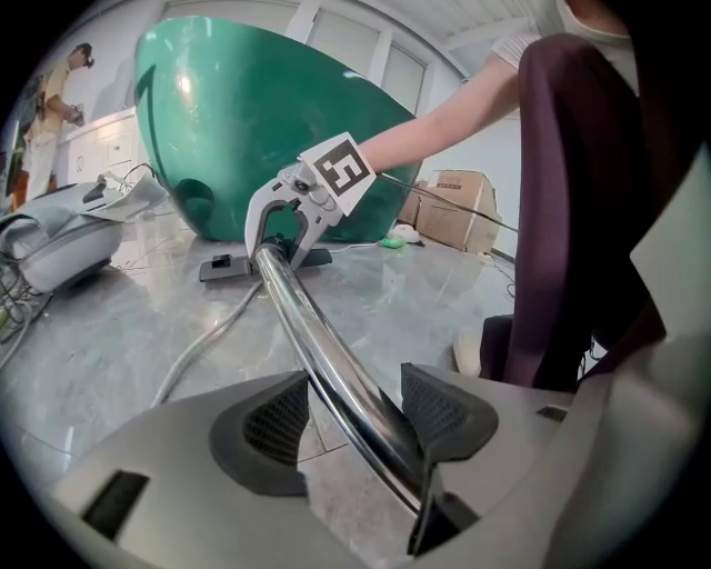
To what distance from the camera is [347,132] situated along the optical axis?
0.155 metres

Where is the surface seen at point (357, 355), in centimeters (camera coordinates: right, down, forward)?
(0.4, 8.7, 20.3)

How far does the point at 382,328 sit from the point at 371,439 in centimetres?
20.0

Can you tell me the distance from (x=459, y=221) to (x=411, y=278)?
1.116 metres

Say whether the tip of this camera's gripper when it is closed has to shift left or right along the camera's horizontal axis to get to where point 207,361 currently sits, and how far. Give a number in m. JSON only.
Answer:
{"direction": "left", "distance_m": 0.171}

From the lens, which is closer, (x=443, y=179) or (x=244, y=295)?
(x=244, y=295)

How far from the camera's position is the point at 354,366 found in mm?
92

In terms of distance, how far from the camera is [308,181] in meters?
0.180

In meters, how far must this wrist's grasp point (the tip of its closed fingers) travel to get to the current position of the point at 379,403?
0.037

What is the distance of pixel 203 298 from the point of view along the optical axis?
22.3cm

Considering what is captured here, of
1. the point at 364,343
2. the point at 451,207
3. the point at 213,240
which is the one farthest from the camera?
the point at 451,207

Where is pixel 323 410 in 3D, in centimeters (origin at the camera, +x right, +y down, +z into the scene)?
(-2.9, 12.1, 14.0)

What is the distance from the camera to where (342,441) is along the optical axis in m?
0.114

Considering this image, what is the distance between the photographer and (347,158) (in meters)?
0.172

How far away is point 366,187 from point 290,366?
0.233m

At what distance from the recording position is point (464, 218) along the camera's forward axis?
3.767ft

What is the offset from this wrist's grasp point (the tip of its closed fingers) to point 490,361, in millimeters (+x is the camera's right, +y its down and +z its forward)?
(156, 38, 49)

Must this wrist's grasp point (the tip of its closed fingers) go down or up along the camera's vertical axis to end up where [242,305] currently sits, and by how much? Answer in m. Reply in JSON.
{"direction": "up", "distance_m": 0.024}

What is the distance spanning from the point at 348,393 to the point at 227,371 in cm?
15.0

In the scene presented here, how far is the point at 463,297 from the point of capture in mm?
437

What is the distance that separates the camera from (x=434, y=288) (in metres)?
0.447

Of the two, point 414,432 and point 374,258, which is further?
point 374,258

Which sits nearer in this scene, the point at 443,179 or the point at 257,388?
the point at 257,388

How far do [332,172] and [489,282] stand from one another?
797 mm

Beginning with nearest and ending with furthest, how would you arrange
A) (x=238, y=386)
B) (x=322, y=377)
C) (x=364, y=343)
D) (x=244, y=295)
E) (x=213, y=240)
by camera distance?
(x=238, y=386), (x=322, y=377), (x=364, y=343), (x=244, y=295), (x=213, y=240)

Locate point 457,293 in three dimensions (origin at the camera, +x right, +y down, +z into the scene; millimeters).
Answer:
(301, 23, 446)

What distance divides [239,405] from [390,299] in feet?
1.046
